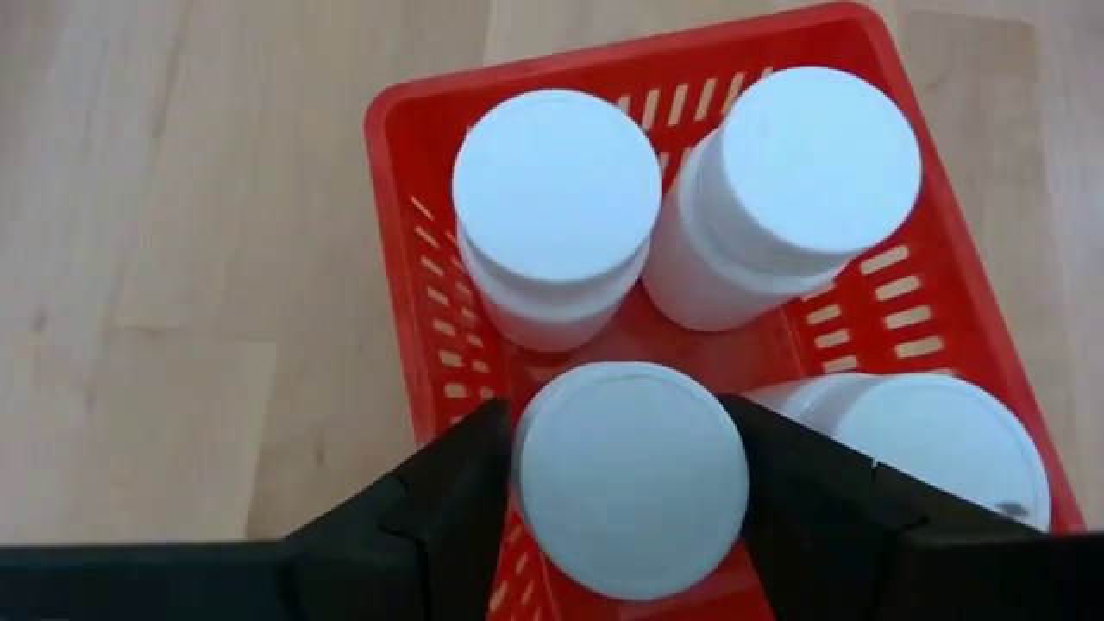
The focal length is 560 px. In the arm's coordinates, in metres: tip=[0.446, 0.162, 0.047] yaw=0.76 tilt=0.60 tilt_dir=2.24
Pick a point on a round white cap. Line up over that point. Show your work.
Round white cap: at (630, 463)
Going straight down, the gripper lands at: (608, 414)
Error right in the image ~ 0.000 m
Error up in the image ~ -0.009 m
Image right, in the arm's axes = (cos(yaw), sin(yaw)) = (cos(0.76), sin(0.76)) = (0.725, 0.689)
Image up, in the arm's axes = (-sin(yaw), cos(yaw)) = (-0.689, 0.725)
Move = error right * image right + error up * image up = 0.000 * (0.725, 0.689) + (-0.009) * (-0.689, 0.725) = (0.006, -0.007) m
Goal = tip + move = (0.446, 0.162) + (0.006, -0.007) = (0.452, 0.155) m
Length of the move = sqrt(0.006**2 + (-0.007)**2) = 0.009 m
Lined up already (within 0.02 m)? 0.009 < 0.02, so yes
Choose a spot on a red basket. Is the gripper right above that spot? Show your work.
Red basket: at (906, 316)
Going straight down, the gripper lands at: (608, 414)
Error right in the image ~ 0.069 m
Error up in the image ~ 0.022 m
Image right, in the arm's axes = (cos(yaw), sin(yaw)) = (cos(0.76), sin(0.76)) = (0.725, 0.689)
Image up, in the arm's axes = (-sin(yaw), cos(yaw)) = (-0.689, 0.725)
Move = error right * image right + error up * image up = 0.069 * (0.725, 0.689) + 0.022 * (-0.689, 0.725) = (0.035, 0.063) m
Goal = tip + move = (0.446, 0.162) + (0.035, 0.063) = (0.481, 0.225) m
Length of the move = sqrt(0.035**2 + 0.063**2) = 0.072 m
Lined up (within 0.02 m)? 0.072 >= 0.02, so no
